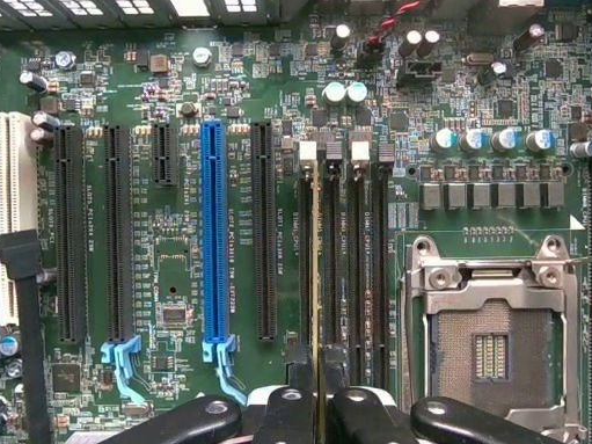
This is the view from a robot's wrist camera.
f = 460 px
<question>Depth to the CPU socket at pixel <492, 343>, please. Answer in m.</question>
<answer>0.197m.</answer>
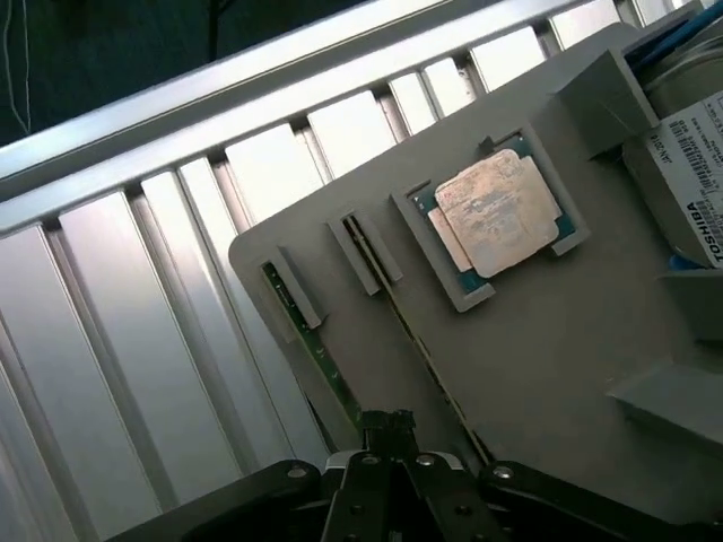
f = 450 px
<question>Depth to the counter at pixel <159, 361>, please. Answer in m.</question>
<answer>0.197m.</answer>
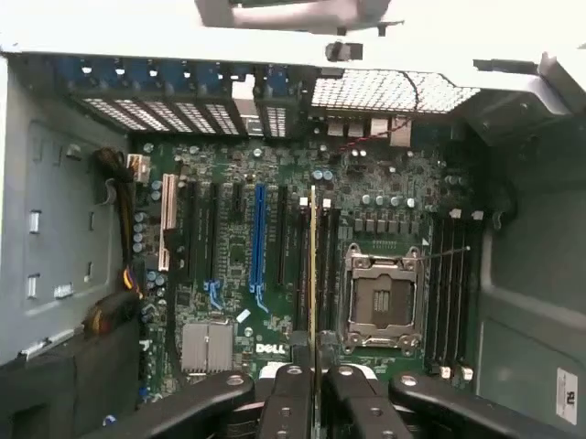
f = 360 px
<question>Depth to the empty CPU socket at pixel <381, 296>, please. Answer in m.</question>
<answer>0.332m.</answer>
